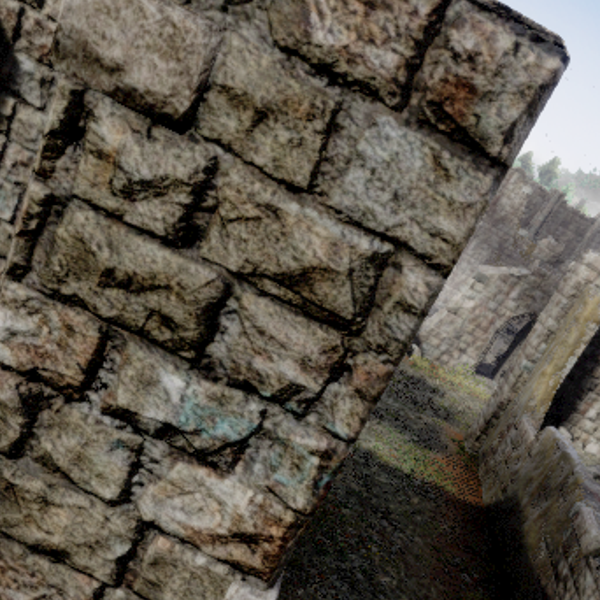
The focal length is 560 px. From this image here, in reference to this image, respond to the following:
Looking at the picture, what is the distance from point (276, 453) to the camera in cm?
191

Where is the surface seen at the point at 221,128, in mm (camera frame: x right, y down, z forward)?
(-221, -488, 1724)

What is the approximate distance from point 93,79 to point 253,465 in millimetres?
1294

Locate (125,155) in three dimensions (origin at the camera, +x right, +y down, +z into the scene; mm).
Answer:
(-516, -422, 1783)

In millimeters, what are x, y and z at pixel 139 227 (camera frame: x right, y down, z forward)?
(-493, -215, 1823)

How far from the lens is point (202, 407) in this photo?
6.30 feet

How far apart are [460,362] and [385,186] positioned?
26425 mm

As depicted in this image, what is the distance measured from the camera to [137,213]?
5.95 ft

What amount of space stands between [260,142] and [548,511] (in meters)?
11.8

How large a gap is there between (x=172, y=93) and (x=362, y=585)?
377 inches

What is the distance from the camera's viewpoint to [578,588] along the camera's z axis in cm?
876

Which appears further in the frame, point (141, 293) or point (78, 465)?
point (78, 465)

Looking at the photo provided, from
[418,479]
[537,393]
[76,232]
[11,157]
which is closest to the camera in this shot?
[76,232]

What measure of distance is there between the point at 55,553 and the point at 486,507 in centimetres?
1431

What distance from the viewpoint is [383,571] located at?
998cm

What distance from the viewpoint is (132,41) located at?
169 centimetres

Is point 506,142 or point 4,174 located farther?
point 4,174

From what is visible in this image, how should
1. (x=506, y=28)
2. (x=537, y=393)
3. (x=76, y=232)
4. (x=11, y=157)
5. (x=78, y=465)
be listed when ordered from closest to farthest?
(x=506, y=28) → (x=76, y=232) → (x=78, y=465) → (x=11, y=157) → (x=537, y=393)

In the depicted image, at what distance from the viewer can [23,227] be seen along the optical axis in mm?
1880

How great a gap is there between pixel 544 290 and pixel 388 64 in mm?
26194

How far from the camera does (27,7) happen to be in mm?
6815

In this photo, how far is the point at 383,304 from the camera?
1754 millimetres

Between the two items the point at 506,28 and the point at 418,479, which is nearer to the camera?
the point at 506,28
